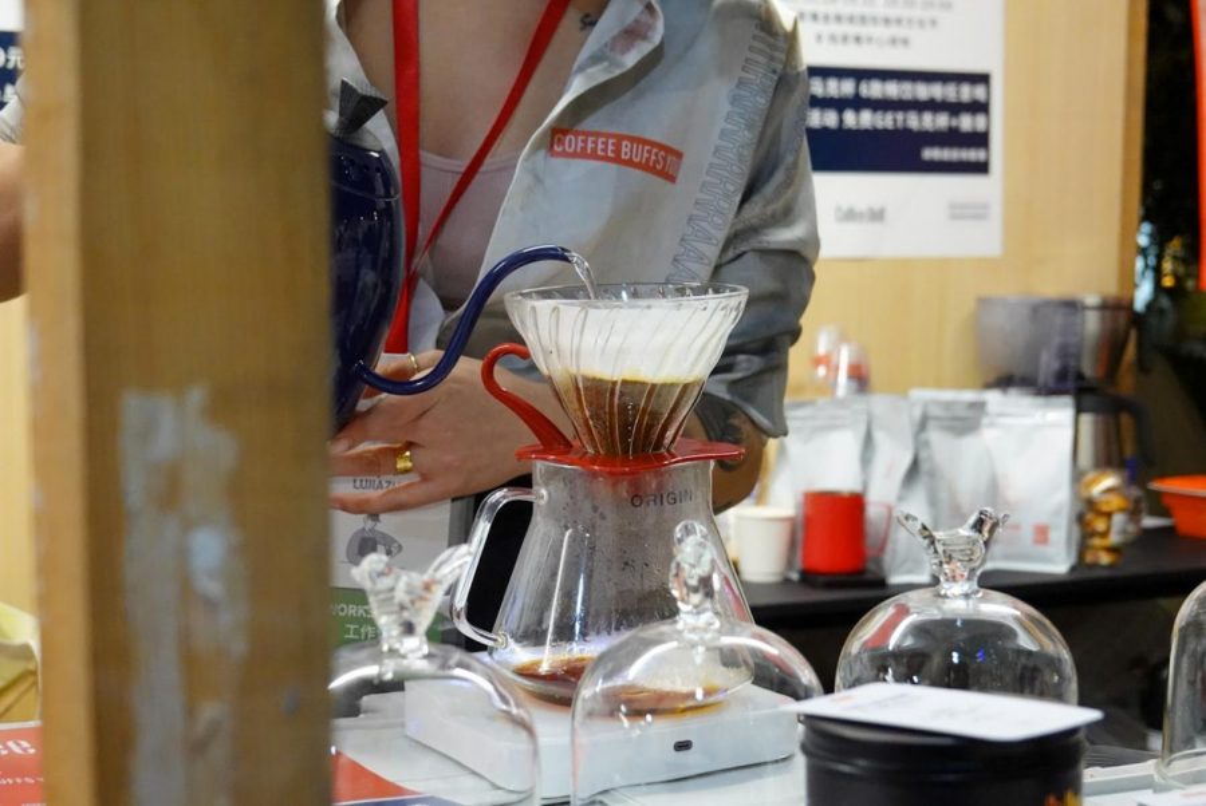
How long is the digital scale? Roughly is fine. Use a full sentence.
Physically, the digital scale is about 17 cm in length.
what length is the red cup near (834,533)
Roughly is fine. Use a full sentence.
The length of the red cup near (834,533) is about 9 cm.
I need the width of the glass cloche dome near (692,703). Roughly is fine. Use a full sentence.
The width of the glass cloche dome near (692,703) is 10 cm.
Of the two, the ribbed glass cone and the red cup near (834,533), which one is farther back? Use a full sentence.
Between the ribbed glass cone and the red cup near (834,533), the one lying at greater depth is the red cup.
I'd like to know the width of the red cup near (834,533). Roughly is fine. Use a full sentence.
Edge to edge, the red cup near (834,533) spans 6 cm.
